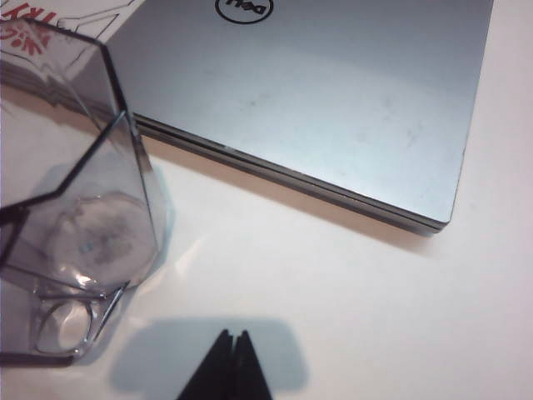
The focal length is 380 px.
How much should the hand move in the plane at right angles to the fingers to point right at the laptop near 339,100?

1.8 inches to the right, 0.5 inches up.

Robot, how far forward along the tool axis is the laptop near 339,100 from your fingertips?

6.3 inches.

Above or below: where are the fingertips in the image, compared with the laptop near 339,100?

Below.

